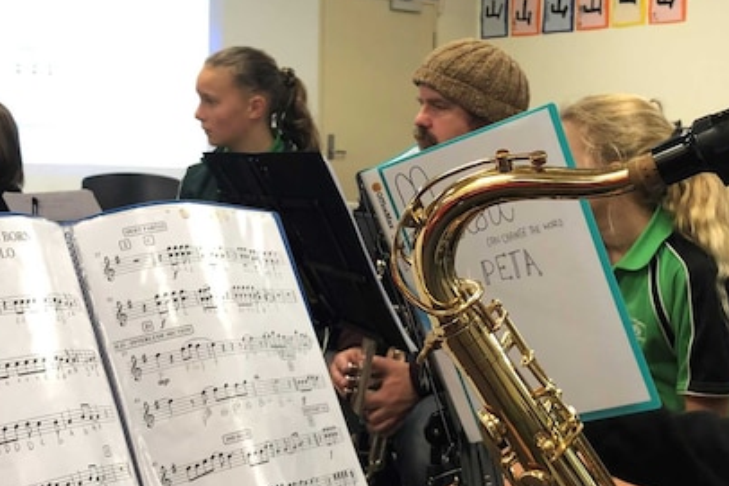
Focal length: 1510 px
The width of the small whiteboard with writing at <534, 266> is 0.26m.
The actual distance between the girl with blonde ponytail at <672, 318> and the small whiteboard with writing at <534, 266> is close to 0.42m.
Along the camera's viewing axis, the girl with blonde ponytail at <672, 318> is 2.23m out.
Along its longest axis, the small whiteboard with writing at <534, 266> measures 0.40m.
